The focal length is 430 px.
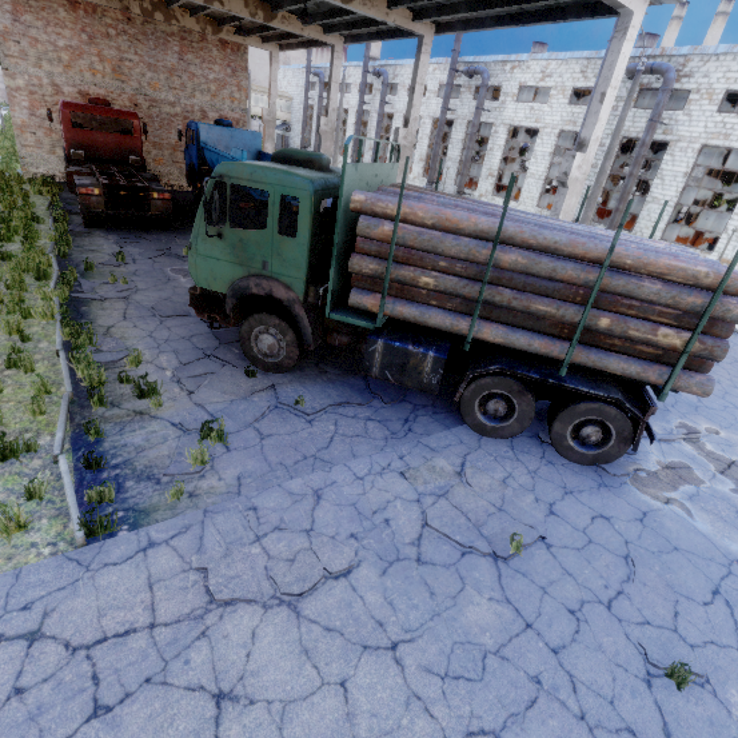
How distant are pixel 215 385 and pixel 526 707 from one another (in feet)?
20.7

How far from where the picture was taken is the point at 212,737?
3.55 m

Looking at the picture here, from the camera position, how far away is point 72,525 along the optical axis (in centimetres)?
485

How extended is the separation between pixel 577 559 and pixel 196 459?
5.21m

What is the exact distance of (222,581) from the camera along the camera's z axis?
4.59m

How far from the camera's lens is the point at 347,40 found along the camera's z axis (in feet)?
57.3

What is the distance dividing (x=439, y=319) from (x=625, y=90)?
27.9 m

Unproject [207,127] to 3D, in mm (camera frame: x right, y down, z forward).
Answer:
(-7154, -10761, 18749)

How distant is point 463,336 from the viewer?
7319mm

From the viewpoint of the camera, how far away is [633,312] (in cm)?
599

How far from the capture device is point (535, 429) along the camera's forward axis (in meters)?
8.11

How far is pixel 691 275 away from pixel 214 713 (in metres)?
7.05

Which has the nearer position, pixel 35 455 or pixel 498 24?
pixel 35 455

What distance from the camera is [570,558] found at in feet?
18.3

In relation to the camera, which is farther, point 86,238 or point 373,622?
point 86,238

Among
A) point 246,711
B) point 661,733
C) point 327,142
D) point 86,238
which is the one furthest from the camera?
point 327,142

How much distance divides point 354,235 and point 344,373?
2.87 m

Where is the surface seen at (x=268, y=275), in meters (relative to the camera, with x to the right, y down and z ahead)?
(-1.73, -1.64, 7.42)

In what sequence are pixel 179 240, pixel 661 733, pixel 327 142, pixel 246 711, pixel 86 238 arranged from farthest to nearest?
pixel 327 142 → pixel 179 240 → pixel 86 238 → pixel 661 733 → pixel 246 711

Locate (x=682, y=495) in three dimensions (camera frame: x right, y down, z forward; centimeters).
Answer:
(520, 209, 702)

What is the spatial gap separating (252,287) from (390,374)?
9.41 feet

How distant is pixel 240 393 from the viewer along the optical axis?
7683 mm
